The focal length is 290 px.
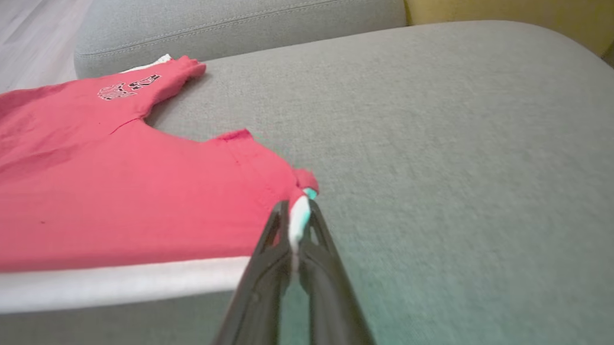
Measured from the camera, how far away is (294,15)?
43.4 centimetres

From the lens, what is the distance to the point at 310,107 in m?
0.239

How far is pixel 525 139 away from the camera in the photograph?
20.6cm

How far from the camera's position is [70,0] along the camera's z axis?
56.82 inches

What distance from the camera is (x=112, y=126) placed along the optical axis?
23.1 cm

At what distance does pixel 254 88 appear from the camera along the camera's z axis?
10.45 inches

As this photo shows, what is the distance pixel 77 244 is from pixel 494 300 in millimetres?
227

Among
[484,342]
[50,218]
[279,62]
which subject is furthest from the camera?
[279,62]

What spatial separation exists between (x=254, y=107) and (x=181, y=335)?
0.174 m

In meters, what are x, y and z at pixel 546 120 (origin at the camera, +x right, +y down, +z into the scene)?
(0.173, -0.038, 0.216)

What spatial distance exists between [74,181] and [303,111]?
0.564ft

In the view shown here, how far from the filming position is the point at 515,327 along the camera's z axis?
140 millimetres

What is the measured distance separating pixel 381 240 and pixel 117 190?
0.170 meters

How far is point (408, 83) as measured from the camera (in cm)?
25.0

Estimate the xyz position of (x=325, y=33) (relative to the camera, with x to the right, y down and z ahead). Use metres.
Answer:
(0.027, -0.208, 0.449)

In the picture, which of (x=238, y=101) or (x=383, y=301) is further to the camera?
(x=238, y=101)

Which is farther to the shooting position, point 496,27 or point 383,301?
point 496,27

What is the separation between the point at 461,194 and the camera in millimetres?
182

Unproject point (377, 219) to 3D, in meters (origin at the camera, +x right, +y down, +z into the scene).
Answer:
(0.042, 0.028, 0.176)

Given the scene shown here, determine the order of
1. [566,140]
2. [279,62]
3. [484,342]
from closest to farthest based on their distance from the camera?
[484,342] < [566,140] < [279,62]

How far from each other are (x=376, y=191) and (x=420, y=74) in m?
0.130

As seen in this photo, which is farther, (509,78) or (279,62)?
(279,62)

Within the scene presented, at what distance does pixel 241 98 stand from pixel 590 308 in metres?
0.266
